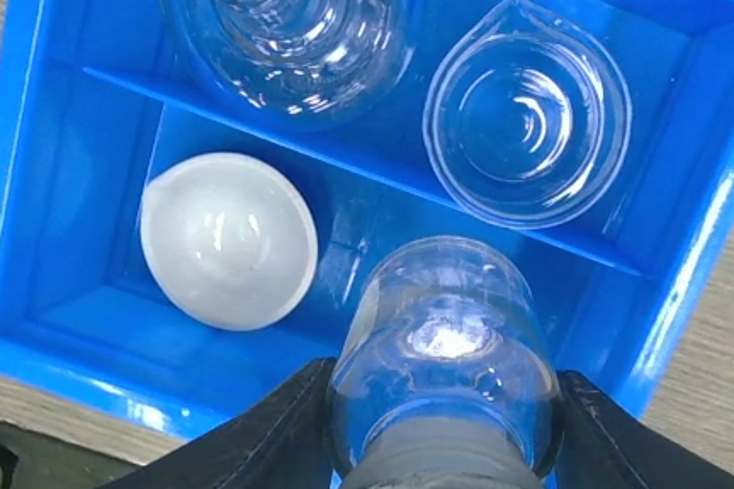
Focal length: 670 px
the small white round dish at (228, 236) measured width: 6.3 cm
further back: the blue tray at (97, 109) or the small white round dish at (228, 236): the small white round dish
